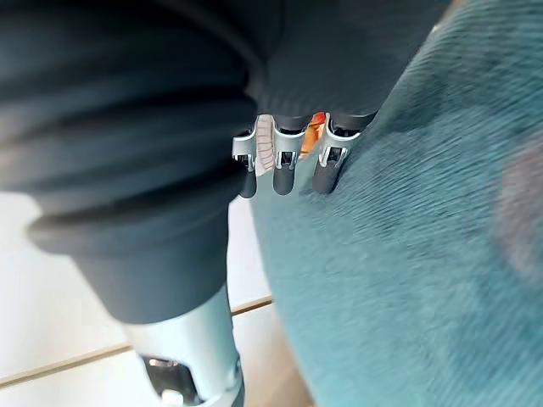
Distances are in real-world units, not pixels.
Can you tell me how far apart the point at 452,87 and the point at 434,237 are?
0.06 m

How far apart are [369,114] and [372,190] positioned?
50mm

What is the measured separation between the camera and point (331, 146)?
133mm

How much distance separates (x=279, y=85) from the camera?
6.5cm

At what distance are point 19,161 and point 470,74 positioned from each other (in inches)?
5.14

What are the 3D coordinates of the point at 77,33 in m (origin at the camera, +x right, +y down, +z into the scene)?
(-0.026, -0.025, 0.036)

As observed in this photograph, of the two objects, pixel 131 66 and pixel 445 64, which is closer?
pixel 131 66

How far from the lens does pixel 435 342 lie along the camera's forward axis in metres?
0.10

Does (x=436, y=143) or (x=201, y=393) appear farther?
(x=436, y=143)

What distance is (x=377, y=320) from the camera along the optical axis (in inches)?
5.26

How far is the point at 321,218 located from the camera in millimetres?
176

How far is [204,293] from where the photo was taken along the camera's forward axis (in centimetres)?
7.0

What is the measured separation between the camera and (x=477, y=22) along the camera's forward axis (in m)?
0.07

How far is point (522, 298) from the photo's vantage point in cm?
7.7

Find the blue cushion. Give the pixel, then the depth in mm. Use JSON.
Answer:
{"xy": [425, 254], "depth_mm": 107}

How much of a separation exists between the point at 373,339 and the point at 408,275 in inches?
1.82

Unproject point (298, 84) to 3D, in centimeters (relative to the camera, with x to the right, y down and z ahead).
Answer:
(0.9, -3.3, 6.6)

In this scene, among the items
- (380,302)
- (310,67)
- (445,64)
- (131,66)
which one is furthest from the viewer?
(380,302)
